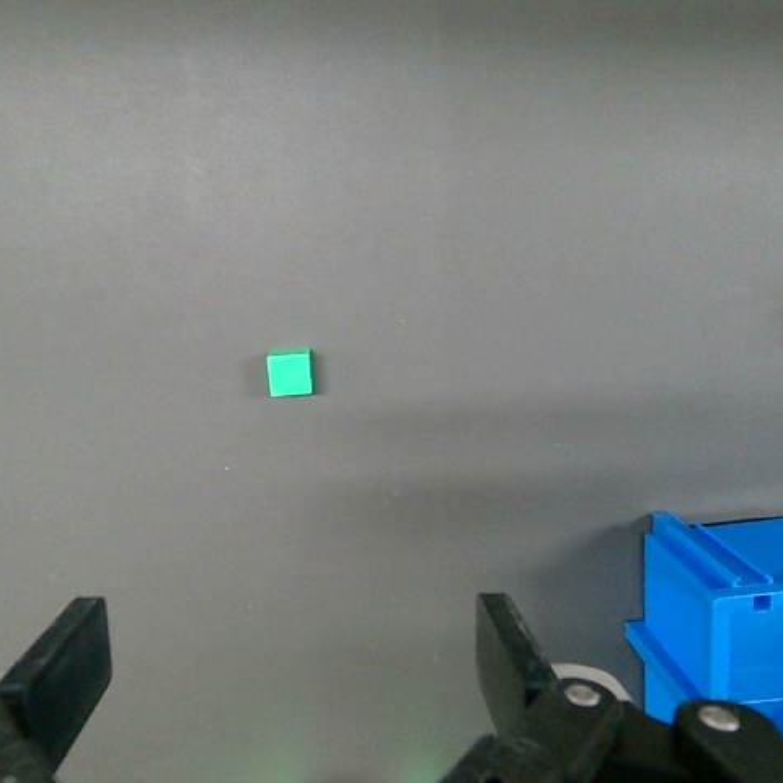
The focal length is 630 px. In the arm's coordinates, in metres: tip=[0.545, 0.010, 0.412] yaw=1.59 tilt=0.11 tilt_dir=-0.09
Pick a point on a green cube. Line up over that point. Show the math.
Green cube: at (291, 362)
Going straight down, the gripper lands at: (328, 379)
Gap right in the picture ~ -0.030 m
Gap up in the picture ~ 0.020 m
Picture right, in the arm's axes = (cos(yaw), sin(yaw)) = (cos(1.59), sin(1.59)) = (-0.019, 1.000)
Picture up, in the arm's axes = (-sin(yaw), cos(yaw)) = (-1.000, -0.019)
Move = gap right * picture right + gap up * picture up = -0.030 * (-0.019, 1.000) + 0.020 * (-1.000, -0.019) = (-0.019, -0.030) m
Goal = tip + move = (0.545, 0.010) + (-0.019, -0.030) = (0.526, -0.020) m
Length of the move = sqrt((-0.019)**2 + (-0.030)**2) = 0.036 m
Already lined up (within 0.02 m)? 0.036 >= 0.02, so no
